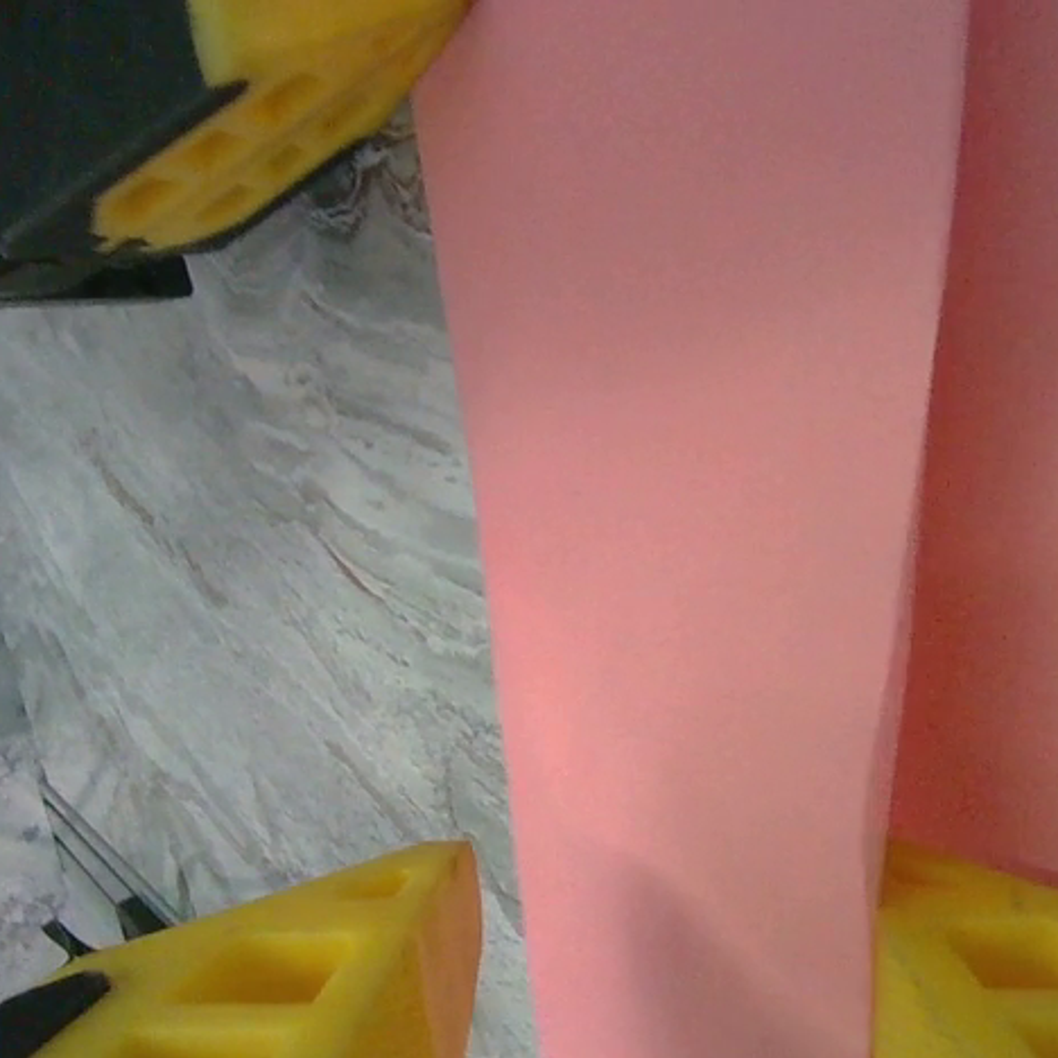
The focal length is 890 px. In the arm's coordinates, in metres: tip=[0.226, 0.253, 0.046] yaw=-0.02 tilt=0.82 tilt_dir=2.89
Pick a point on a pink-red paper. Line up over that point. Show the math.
Pink-red paper: at (692, 202)
Going straight down, the gripper lands at: (808, 776)
Error right in the image ≈ -0.017 m
Error up in the image ≈ 0.070 m
Image right, in the arm's axes = (cos(yaw), sin(yaw)) = (cos(-0.02), sin(-0.02)) = (1.000, -0.020)
Image up, in the arm's axes = (-sin(yaw), cos(yaw)) = (0.020, 1.000)
Move = error right · image right + error up · image up = -0.017 · (1.000, -0.020) + 0.070 · (0.020, 1.000) = (-0.016, 0.070) m
Target = tip + move = (0.226, 0.253) + (-0.016, 0.070) = (0.210, 0.323) m
Length of the move = √((-0.016)² + 0.070²) = 0.072 m
Already lined up (within 0.02 m)? 0.072 ≥ 0.02, so no
